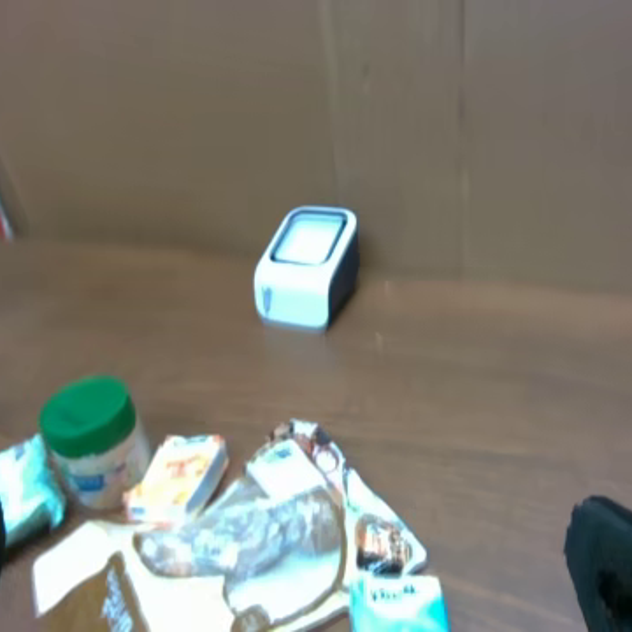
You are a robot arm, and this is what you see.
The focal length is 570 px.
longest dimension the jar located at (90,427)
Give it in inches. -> about 3.6 in
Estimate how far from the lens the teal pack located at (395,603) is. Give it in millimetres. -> about 317 mm
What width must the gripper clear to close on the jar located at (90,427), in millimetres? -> about 64 mm
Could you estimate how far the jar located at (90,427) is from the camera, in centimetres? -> about 39.7 cm
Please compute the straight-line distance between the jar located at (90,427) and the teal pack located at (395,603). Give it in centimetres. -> about 23.1 cm
